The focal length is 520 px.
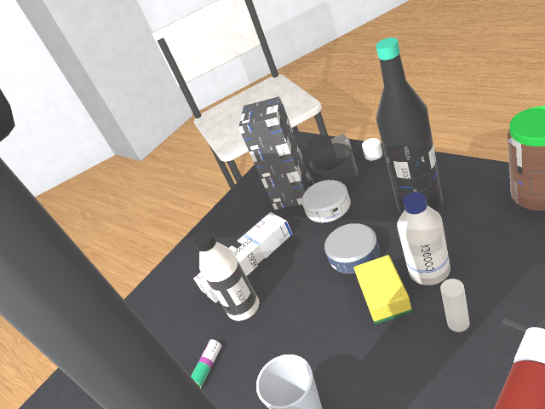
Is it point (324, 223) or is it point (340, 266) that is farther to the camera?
point (324, 223)

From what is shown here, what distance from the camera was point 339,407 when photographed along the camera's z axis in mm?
675

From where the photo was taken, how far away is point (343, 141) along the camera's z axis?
106.1 cm

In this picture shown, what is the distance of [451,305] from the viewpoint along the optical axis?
2.179 feet

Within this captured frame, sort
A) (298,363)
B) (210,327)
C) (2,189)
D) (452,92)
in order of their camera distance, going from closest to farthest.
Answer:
(2,189) < (298,363) < (210,327) < (452,92)

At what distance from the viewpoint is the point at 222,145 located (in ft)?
6.51

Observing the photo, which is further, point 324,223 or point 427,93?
point 427,93

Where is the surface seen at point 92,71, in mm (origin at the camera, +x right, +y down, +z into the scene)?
(-942, -697, 2740)

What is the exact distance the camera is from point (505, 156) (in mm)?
2110

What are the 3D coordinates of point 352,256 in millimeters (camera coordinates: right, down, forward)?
(124, 81, 812)

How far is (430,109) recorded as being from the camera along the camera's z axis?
2517 mm

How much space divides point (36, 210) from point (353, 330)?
0.53m

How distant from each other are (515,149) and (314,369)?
1.393 feet

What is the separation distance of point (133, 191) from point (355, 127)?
124.0 cm

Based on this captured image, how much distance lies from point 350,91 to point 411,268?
2252 millimetres

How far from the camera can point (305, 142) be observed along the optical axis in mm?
1156

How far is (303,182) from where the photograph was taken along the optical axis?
98.0 centimetres
